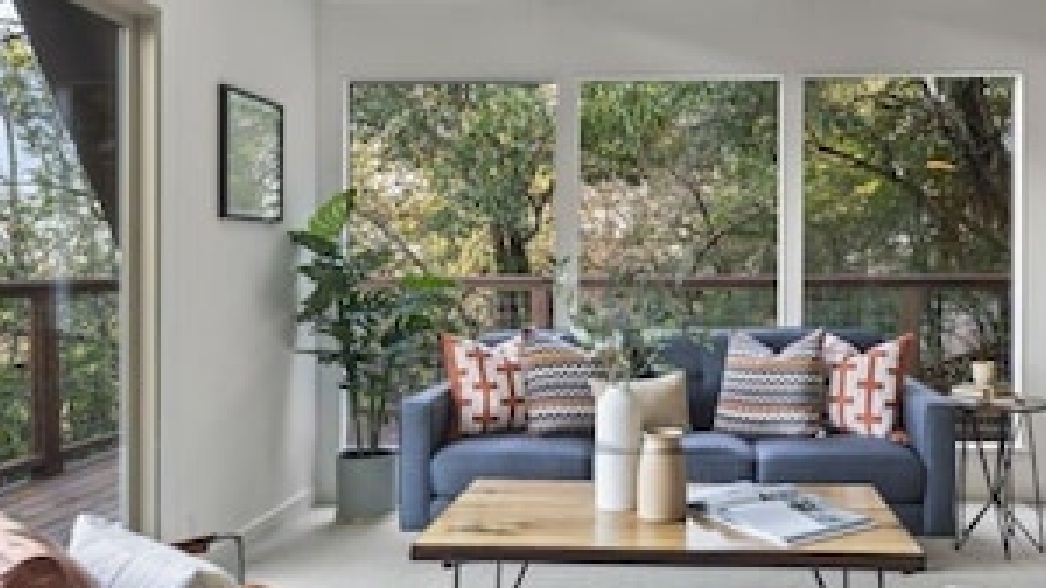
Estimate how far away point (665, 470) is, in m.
2.76
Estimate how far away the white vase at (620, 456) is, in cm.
288.7
